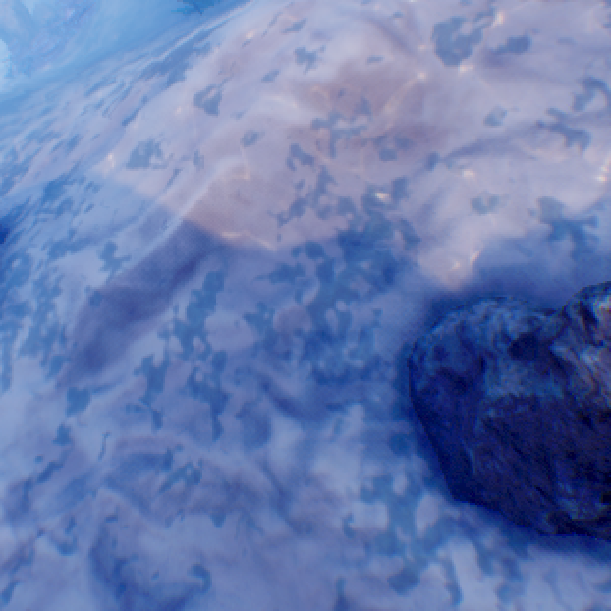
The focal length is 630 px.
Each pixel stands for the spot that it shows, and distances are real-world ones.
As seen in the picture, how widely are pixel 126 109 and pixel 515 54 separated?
13.3 ft

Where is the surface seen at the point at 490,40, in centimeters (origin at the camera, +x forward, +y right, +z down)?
(516, 146, -217)

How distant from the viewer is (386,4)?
5.53m

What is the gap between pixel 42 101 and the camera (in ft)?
30.8

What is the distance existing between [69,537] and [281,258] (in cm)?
263

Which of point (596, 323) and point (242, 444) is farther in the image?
point (242, 444)

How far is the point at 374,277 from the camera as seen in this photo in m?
4.93

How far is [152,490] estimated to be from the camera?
187 inches

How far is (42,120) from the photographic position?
8598mm

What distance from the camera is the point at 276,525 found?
14.9 feet

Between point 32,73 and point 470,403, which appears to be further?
point 32,73

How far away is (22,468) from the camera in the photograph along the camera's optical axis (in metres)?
5.03

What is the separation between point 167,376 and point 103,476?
0.88 metres

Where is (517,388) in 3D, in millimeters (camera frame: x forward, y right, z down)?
(3494, 1014, 371)

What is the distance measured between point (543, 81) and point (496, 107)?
0.38 m

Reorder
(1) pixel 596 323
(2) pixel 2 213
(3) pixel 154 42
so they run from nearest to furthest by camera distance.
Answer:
(1) pixel 596 323
(2) pixel 2 213
(3) pixel 154 42

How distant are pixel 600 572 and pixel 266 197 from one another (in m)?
3.26

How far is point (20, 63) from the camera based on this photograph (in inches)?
662

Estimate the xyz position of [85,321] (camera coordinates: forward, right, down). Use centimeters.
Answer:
(539, -196, 13)

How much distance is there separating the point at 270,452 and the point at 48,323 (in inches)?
92.6

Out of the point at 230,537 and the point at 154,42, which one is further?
the point at 154,42

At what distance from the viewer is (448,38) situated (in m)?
5.26

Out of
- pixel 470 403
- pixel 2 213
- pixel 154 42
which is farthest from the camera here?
pixel 154 42
